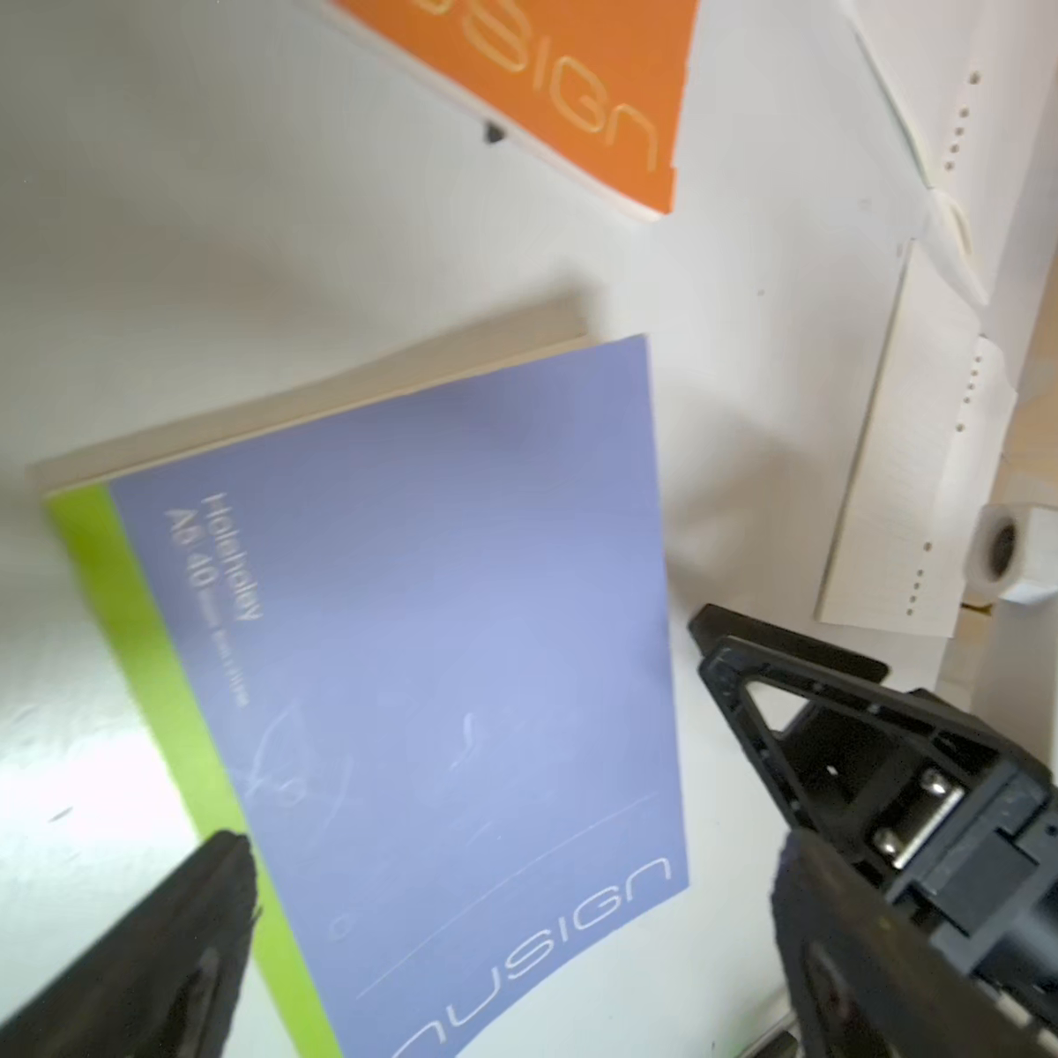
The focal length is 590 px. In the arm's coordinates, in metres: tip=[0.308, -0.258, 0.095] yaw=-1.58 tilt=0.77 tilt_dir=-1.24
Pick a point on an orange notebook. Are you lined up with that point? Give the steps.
Orange notebook: pixel (580, 68)
Where the gripper would land, going straight down: (313, 682)
Offset right in the picture: about 0.086 m
Offset up in the picture: about 0.149 m
Picture right, in the arm's axes = (cos(yaw), sin(yaw)) = (cos(-1.58), sin(-1.58)) = (-0.009, -1.000)
Picture up, in the arm's axes = (-sin(yaw), cos(yaw)) = (1.000, -0.009)
Move = offset right * picture right + offset up * picture up = 0.086 * (-0.009, -1.000) + 0.149 * (1.000, -0.009) = (0.148, -0.087) m
Goal = tip + move = (0.308, -0.258) + (0.148, -0.087) = (0.456, -0.345) m
Distance to move = sqrt(0.148^2 + (-0.087)^2) = 0.172 m
Lined up (within 0.02 m)? 0.172 >= 0.02, so no
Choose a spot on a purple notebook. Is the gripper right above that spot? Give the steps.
Purple notebook: pixel (374, 589)
Where the gripper would land, going straight down: (313, 682)
Offset right in the picture: about 0.019 m
Offset up in the picture: about 0.019 m
Picture right, in the arm's axes = (cos(yaw), sin(yaw)) = (cos(-1.58), sin(-1.58)) = (-0.009, -1.000)
Picture up, in the arm's axes = (-sin(yaw), cos(yaw)) = (1.000, -0.009)
Move = offset right * picture right + offset up * picture up = 0.019 * (-0.009, -1.000) + 0.019 * (1.000, -0.009) = (0.019, -0.019) m
Goal = tip + move = (0.308, -0.258) + (0.019, -0.019) = (0.327, -0.277) m
Distance to move = sqrt(0.019^2 + (-0.019)^2) = 0.027 m
Lined up (within 0.02 m)? 0.027 >= 0.02, so no
